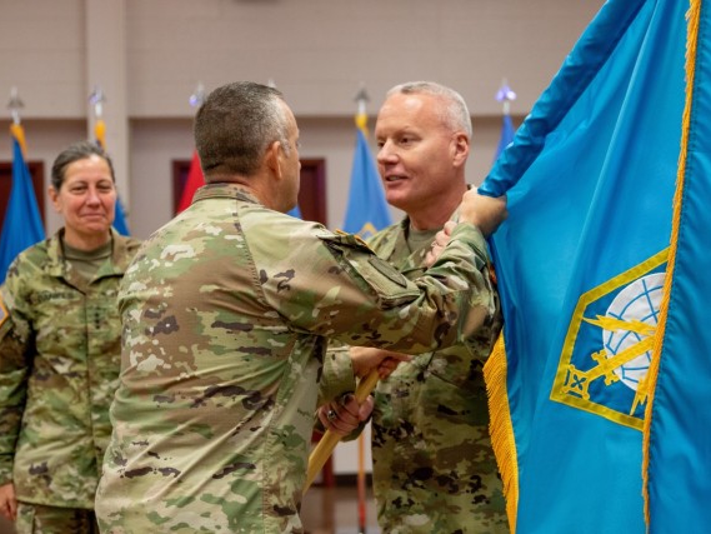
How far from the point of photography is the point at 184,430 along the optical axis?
6.28ft

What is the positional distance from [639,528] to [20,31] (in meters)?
6.75

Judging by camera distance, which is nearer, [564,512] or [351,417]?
[564,512]

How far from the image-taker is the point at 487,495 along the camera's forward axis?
2.59 m

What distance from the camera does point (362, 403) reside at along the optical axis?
2.61 meters

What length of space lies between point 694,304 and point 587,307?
9.4 inches

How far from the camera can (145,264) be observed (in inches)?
79.8

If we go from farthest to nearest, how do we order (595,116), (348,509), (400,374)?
(348,509)
(400,374)
(595,116)

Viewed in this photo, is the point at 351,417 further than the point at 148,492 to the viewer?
Yes

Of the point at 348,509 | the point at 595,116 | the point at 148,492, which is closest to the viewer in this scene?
the point at 148,492

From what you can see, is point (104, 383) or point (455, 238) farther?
point (104, 383)

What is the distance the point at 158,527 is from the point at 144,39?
6.39 meters

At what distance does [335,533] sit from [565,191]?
4.36 meters

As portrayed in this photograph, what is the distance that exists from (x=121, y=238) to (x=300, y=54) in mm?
4322

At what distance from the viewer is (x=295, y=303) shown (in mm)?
1930

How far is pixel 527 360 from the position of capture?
2323mm

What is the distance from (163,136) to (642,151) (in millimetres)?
6213

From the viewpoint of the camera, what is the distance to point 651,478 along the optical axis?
1980mm

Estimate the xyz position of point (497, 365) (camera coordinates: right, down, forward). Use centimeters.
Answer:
(31, 22, 238)

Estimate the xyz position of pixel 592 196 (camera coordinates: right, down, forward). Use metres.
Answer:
(0.48, -0.14, 2.21)

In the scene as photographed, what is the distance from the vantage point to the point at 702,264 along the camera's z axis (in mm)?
1954

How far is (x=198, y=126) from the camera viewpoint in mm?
2108

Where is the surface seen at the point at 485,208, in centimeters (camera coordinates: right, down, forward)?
(28, -13, 233)
